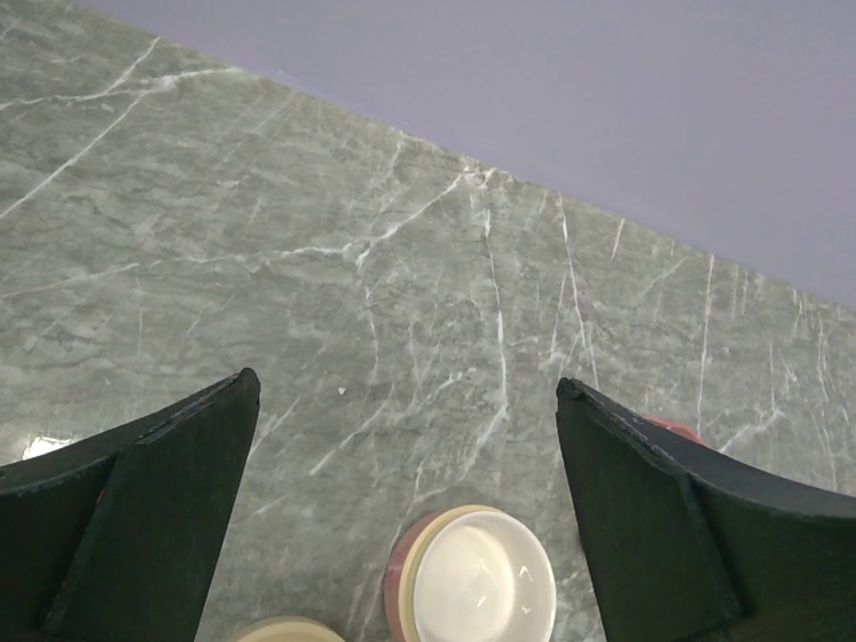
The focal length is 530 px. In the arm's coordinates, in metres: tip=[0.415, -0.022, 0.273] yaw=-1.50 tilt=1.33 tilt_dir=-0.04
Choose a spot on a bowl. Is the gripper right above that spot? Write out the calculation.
Bowl: pixel (468, 571)
Where the gripper would land: (262, 486)
Error right in the picture ≈ 0.154 m
Error up in the picture ≈ -0.054 m
Picture right, in the arm's axes = (cos(yaw), sin(yaw)) = (cos(-1.50), sin(-1.50)) = (0.071, -0.997)
Picture up, in the arm's axes = (-sin(yaw), cos(yaw)) = (0.997, 0.071)
Move = error right × picture right + error up × picture up = 0.154 × (0.071, -0.997) + (-0.054) × (0.997, 0.071) = (-0.043, -0.157) m
Goal = tip + move = (0.415, -0.022) + (-0.043, -0.157) = (0.372, -0.179) m
Length of the move = √((-0.043)² + (-0.157)²) = 0.163 m
Lined up (within 0.02 m)? 0.163 ≥ 0.02, so no
